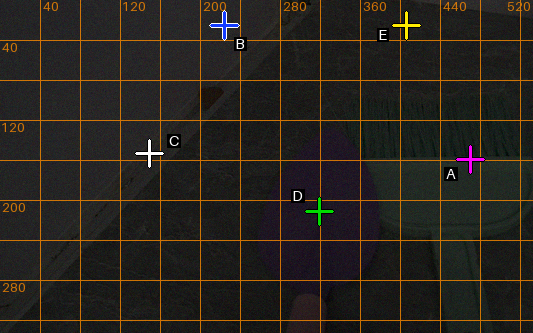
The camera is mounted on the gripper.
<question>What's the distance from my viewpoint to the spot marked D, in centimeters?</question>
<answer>around 22.3 centimetres</answer>
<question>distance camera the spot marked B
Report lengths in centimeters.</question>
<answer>around 40.7 centimetres</answer>
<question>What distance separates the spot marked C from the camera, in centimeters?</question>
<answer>around 33.3 centimetres</answer>
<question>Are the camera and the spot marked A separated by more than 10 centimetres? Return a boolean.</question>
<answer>true</answer>
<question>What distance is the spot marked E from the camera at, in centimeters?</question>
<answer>around 35.6 centimetres</answer>
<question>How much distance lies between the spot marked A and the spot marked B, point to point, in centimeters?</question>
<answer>around 29.0 centimetres</answer>
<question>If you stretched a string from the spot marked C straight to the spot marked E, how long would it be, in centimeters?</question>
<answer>around 27.1 centimetres</answer>
